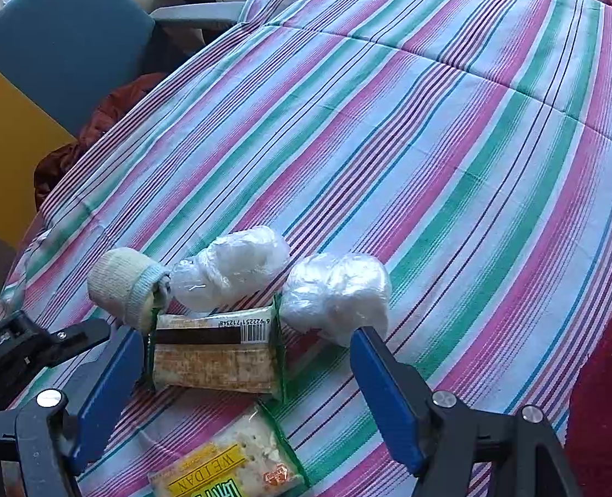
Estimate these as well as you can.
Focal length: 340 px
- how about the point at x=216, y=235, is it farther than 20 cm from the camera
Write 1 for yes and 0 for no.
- 1
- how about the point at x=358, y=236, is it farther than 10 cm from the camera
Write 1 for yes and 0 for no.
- 1
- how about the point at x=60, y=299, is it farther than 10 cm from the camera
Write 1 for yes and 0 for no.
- 1
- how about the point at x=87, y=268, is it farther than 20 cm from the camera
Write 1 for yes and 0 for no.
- 1
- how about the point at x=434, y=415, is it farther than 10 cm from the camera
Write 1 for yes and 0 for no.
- 0
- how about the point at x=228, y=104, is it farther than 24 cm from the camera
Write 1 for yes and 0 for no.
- 1
